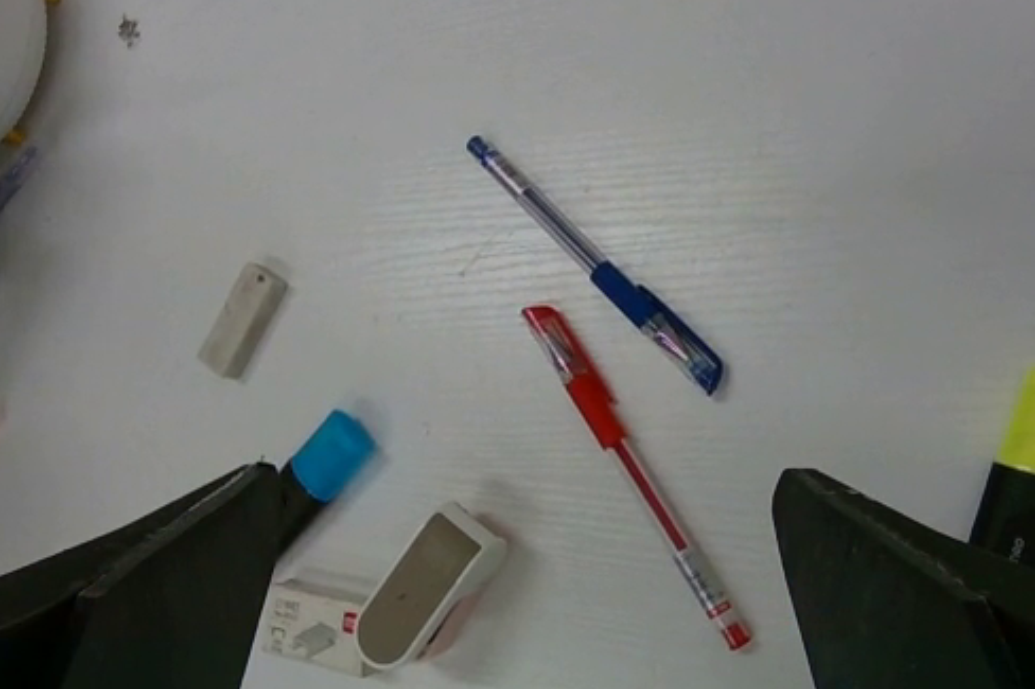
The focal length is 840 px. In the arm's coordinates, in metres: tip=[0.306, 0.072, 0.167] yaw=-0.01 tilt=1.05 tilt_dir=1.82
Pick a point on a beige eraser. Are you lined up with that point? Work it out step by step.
Beige eraser: at (242, 319)
Where the gripper would land if lowered vertically: (725, 481)
Offset right in the picture ≈ -0.220 m
Offset up in the picture ≈ 0.077 m
Picture right, in the arm's axes = (cos(yaw), sin(yaw)) = (cos(-0.01), sin(-0.01)) = (1.000, -0.010)
Picture up, in the arm's axes = (-sin(yaw), cos(yaw)) = (0.010, 1.000)
Move = offset right × picture right + offset up × picture up = -0.220 × (1.000, -0.010) + 0.077 × (0.010, 1.000) = (-0.219, 0.079) m
New position = tip + move = (0.306, 0.072) + (-0.219, 0.079) = (0.087, 0.151) m
Length of the move = √((-0.219)² + 0.079²) = 0.233 m
Lined up (within 0.02 m)? 0.233 ≥ 0.02, so no
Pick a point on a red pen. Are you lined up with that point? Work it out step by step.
Red pen: at (633, 473)
Where the gripper would land if lowered vertically: (725, 481)
Offset right in the picture ≈ -0.033 m
Offset up in the picture ≈ 0.003 m
Picture right, in the arm's axes = (cos(yaw), sin(yaw)) = (cos(-0.01), sin(-0.01)) = (1.000, -0.010)
Picture up, in the arm's axes = (-sin(yaw), cos(yaw)) = (0.010, 1.000)
Move = offset right × picture right + offset up × picture up = -0.033 × (1.000, -0.010) + 0.003 × (0.010, 1.000) = (-0.033, 0.003) m
New position = tip + move = (0.306, 0.072) + (-0.033, 0.003) = (0.273, 0.075) m
Length of the move = √((-0.033)² + 0.003²) = 0.033 m
Lined up (within 0.02 m)? 0.033 ≥ 0.02, so no
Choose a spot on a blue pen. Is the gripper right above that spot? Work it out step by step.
Blue pen: at (594, 266)
Where the gripper would land if lowered vertically: (725, 481)
Offset right in the picture ≈ -0.046 m
Offset up in the picture ≈ 0.084 m
Picture right, in the arm's axes = (cos(yaw), sin(yaw)) = (cos(-0.01), sin(-0.01)) = (1.000, -0.010)
Picture up, in the arm's axes = (-sin(yaw), cos(yaw)) = (0.010, 1.000)
Move = offset right × picture right + offset up × picture up = -0.046 × (1.000, -0.010) + 0.084 × (0.010, 1.000) = (-0.045, 0.084) m
New position = tip + move = (0.306, 0.072) + (-0.045, 0.084) = (0.261, 0.156) m
Length of the move = √((-0.045)² + 0.084²) = 0.095 m
Lined up (within 0.02 m)? 0.095 ≥ 0.02, so no
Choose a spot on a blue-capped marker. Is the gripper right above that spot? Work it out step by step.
Blue-capped marker: at (329, 456)
Where the gripper would land if lowered vertically: (725, 481)
Offset right in the picture ≈ -0.163 m
Offset up in the picture ≈ 0.011 m
Picture right, in the arm's axes = (cos(yaw), sin(yaw)) = (cos(-0.01), sin(-0.01)) = (1.000, -0.010)
Picture up, in the arm's axes = (-sin(yaw), cos(yaw)) = (0.010, 1.000)
Move = offset right × picture right + offset up × picture up = -0.163 × (1.000, -0.010) + 0.011 × (0.010, 1.000) = (-0.163, 0.013) m
New position = tip + move = (0.306, 0.072) + (-0.163, 0.013) = (0.143, 0.085) m
Length of the move = √((-0.163)² + 0.013²) = 0.164 m
Lined up (within 0.02 m)? 0.164 ≥ 0.02, so no
